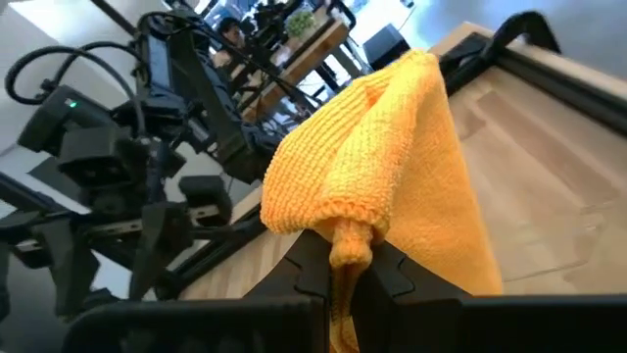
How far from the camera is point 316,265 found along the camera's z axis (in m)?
0.071

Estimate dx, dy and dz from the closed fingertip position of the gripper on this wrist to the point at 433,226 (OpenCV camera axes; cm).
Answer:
(3.4, 0.0, 0.8)

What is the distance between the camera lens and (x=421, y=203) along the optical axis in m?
0.117

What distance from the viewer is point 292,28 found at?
5.344 feet

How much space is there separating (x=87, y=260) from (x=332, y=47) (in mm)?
1347

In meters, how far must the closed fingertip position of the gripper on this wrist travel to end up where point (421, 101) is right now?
0.052

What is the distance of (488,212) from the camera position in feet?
0.971

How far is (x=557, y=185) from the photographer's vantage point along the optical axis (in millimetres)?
266

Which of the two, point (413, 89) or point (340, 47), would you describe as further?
point (340, 47)

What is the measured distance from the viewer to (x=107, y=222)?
283mm

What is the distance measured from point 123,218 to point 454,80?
43.9 cm

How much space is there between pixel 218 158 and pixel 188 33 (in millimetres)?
221

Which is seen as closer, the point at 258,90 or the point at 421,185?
the point at 421,185

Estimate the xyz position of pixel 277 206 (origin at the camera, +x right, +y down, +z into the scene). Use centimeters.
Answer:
(-1.1, 0.9, 10.1)

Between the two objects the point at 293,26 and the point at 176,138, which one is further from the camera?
the point at 293,26

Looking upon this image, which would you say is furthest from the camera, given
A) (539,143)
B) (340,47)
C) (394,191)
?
(340,47)

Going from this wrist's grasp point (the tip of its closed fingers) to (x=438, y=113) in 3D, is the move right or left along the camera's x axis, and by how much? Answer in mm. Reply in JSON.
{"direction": "right", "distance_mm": 35}

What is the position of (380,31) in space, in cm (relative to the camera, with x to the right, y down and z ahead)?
(43.2, -91.5, 201.6)

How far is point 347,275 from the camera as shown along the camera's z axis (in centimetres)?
7.8

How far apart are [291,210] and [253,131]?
17.03 inches

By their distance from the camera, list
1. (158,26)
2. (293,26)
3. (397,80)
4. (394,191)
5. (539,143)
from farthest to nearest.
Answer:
(293,26) → (158,26) → (539,143) → (397,80) → (394,191)

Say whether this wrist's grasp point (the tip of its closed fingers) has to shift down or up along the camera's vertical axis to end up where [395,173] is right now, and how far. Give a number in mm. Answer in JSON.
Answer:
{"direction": "up", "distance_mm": 20}

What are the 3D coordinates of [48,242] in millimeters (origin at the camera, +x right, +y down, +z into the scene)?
(-210, 53, 252)

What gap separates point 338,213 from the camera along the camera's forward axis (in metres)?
0.082

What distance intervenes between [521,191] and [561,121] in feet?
0.279

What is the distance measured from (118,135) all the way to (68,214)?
0.084 m

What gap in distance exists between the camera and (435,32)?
2.760 metres
